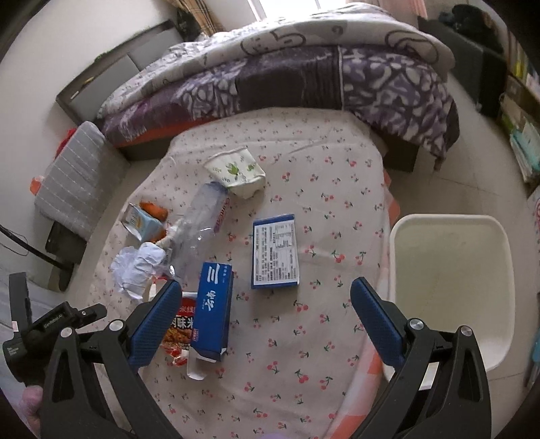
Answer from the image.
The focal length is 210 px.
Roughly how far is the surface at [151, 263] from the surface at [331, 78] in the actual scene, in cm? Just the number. 50.1
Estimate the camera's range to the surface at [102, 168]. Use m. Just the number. 1.040
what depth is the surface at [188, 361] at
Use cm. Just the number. 19.5
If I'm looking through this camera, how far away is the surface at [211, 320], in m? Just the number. 0.205
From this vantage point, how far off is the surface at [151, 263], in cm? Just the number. 27.8
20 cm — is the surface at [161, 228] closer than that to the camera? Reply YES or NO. NO
